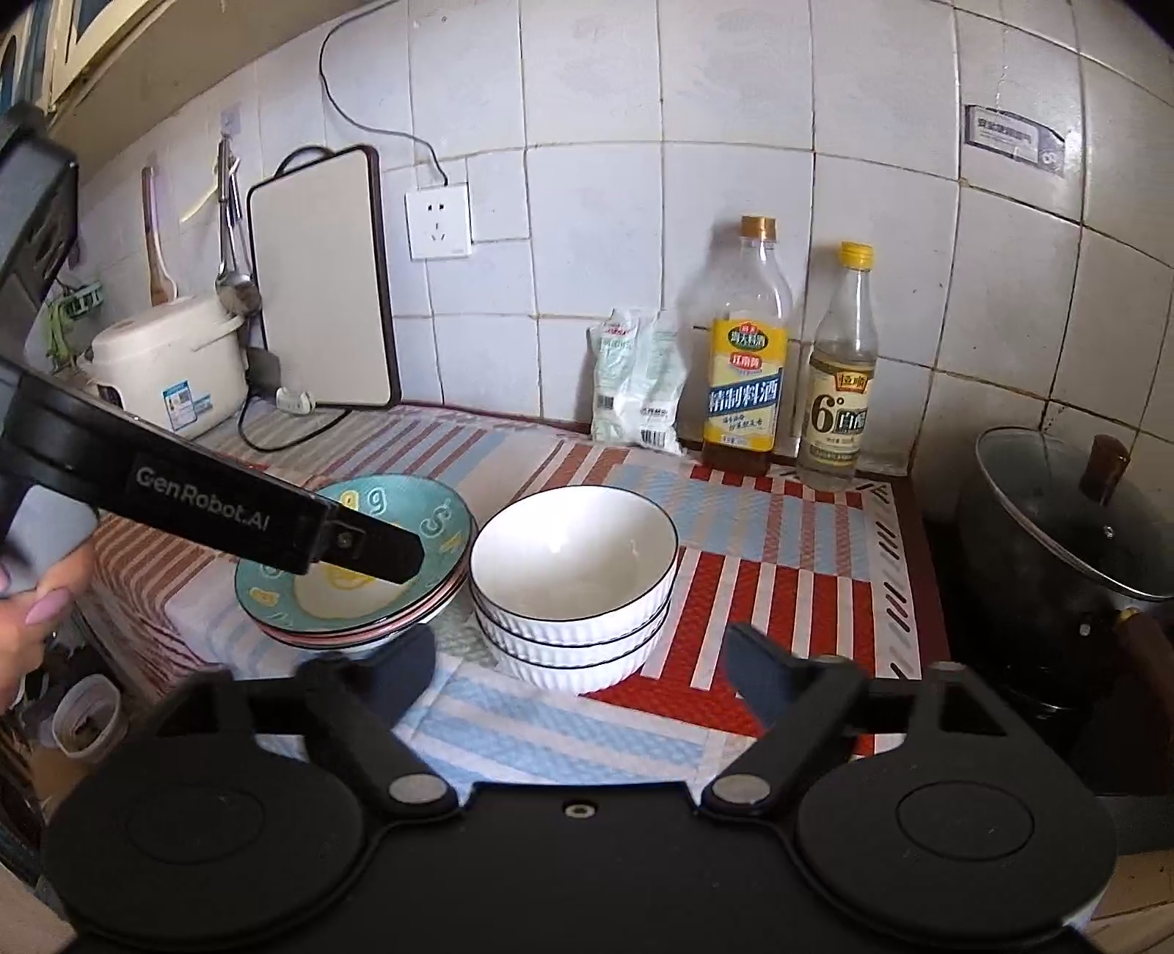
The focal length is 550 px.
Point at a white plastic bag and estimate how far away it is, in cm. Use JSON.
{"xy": [642, 372], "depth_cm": 57.5}
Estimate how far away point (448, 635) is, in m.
0.38
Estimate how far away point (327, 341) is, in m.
0.69
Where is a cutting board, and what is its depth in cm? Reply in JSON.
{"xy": [315, 220], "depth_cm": 61.0}
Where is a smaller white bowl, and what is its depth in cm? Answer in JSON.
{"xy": [580, 680], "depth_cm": 29.2}
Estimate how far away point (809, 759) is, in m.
0.06
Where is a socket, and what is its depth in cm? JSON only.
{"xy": [438, 213], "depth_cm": 57.5}
